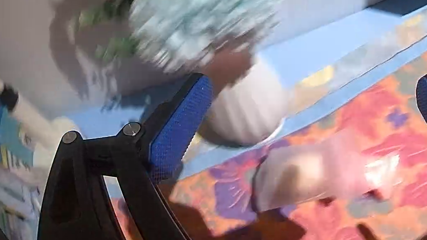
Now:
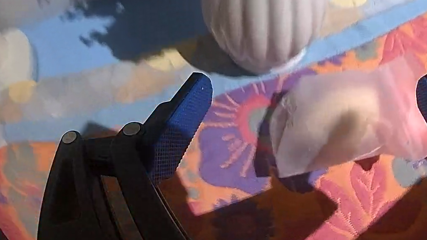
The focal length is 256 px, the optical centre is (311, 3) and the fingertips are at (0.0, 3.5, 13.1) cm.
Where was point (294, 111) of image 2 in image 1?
[270, 169]
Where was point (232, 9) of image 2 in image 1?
[217, 117]
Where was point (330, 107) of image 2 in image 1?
[293, 165]
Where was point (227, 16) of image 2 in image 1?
[216, 121]
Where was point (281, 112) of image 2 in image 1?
[262, 170]
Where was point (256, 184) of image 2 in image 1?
[251, 216]
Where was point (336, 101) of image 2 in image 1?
[297, 162]
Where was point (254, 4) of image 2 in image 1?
[230, 116]
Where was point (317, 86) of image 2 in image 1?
[284, 153]
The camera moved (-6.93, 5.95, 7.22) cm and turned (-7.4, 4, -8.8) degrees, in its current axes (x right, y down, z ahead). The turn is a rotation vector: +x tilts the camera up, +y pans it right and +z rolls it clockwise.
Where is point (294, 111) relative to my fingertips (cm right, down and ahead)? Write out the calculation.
Match in image 1: (270, 169)
Lens distortion: too large to triangulate
Estimated depth ≈ 14.0 cm
Right of the camera ≈ -1.0 cm
Down from the camera ≈ 6.3 cm
Offset = (right, down, depth) - fingertips = (-1.0, 6.3, 14.0) - (0.0, 3.5, 13.1) = (-1.0, 2.8, 0.9) cm
Between the fingers? no
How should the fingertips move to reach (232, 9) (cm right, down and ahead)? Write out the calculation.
Match in image 1: (217, 117)
Lens distortion: too large to triangulate
Estimated depth ≈ 14.0 cm
Right of the camera ≈ -4.5 cm
Down from the camera ≈ 0.4 cm
Offset = (right, down, depth) - fingertips = (-4.5, 0.4, 14.0) - (0.0, 3.5, 13.1) = (-4.5, -3.1, 0.9) cm
Between the fingers? no
